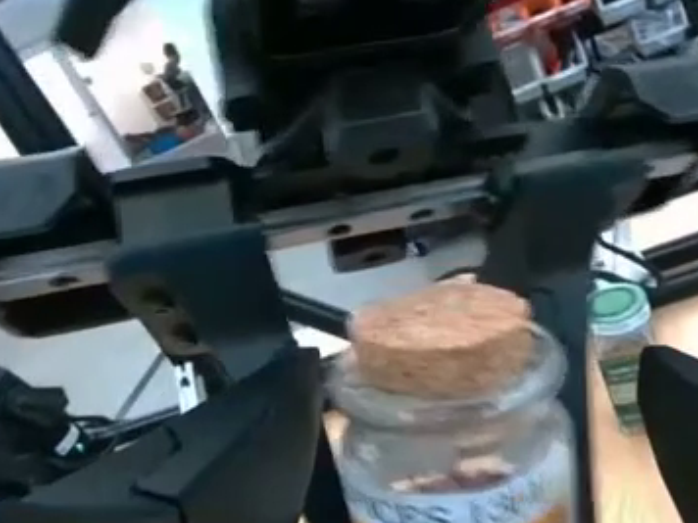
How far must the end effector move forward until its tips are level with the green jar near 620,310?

about 0.290 meters

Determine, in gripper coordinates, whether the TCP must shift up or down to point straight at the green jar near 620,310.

down

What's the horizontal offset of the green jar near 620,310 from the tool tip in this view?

right: 0.125 meters

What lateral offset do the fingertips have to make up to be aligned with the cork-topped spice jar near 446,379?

left: 0.006 meters

